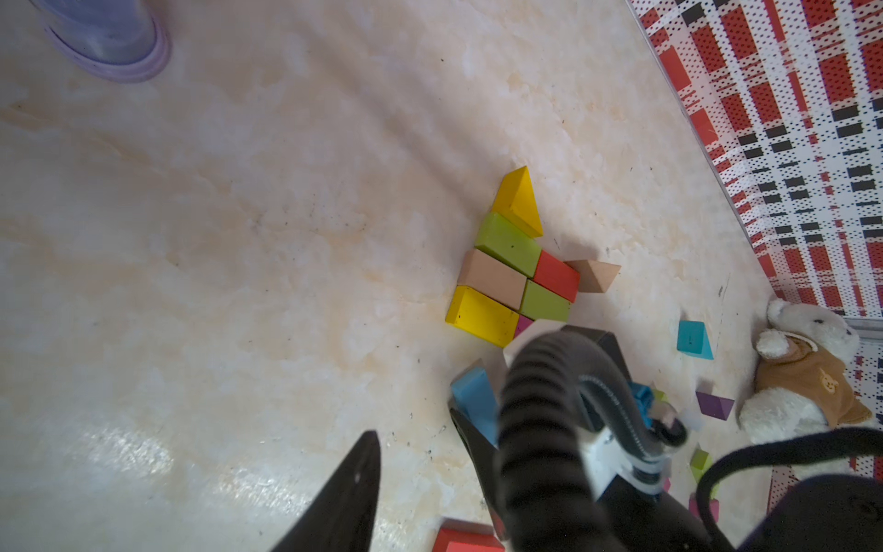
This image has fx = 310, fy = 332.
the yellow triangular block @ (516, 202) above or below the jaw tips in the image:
above
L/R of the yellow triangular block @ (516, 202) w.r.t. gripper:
right
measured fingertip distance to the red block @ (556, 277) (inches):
9.0
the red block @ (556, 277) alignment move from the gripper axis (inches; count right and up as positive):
(4.1, -1.9)
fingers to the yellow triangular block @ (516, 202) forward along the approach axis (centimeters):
18.6
